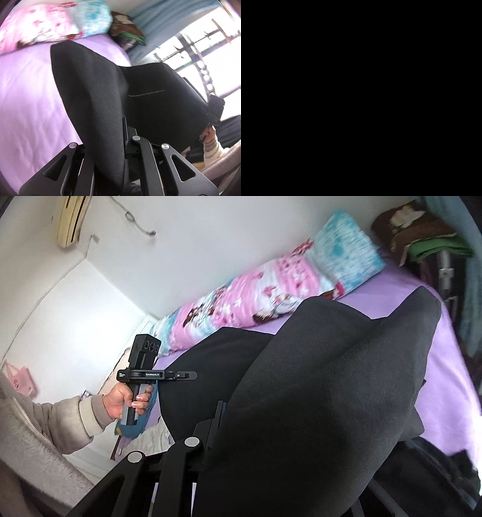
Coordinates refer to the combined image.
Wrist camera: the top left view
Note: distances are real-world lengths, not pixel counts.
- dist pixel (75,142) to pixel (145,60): 1.211 m.
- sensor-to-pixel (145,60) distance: 1.160 m.
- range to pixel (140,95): 0.178 m.
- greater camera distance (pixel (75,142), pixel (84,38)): Pixel (84,38).
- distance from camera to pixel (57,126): 0.331 m.
